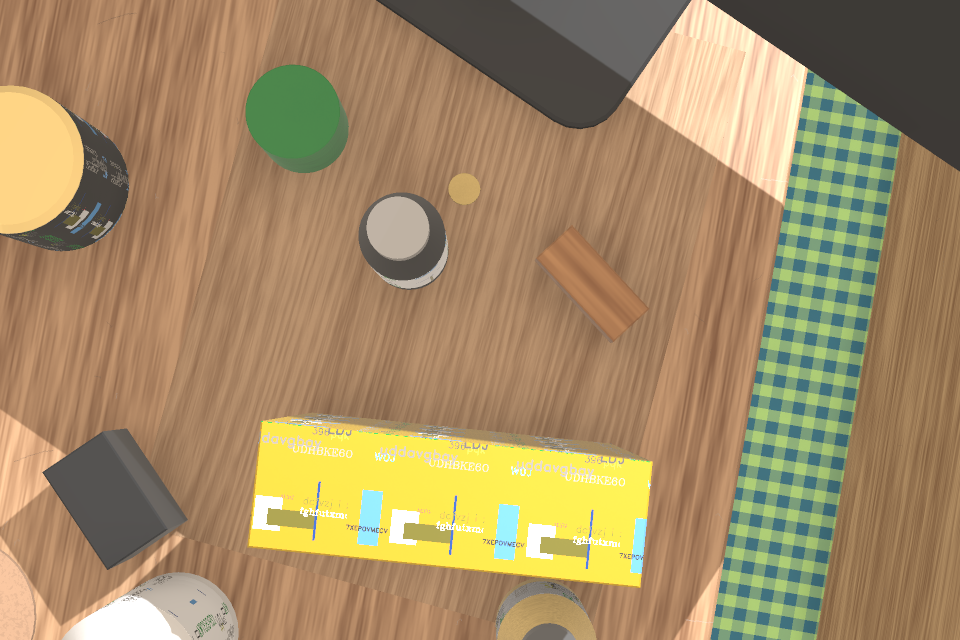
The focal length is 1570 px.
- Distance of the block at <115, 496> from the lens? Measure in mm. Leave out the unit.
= 818
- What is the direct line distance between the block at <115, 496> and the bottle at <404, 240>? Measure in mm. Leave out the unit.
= 212
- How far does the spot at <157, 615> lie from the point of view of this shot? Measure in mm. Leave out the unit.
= 738
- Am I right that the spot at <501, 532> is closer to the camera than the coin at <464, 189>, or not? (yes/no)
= yes
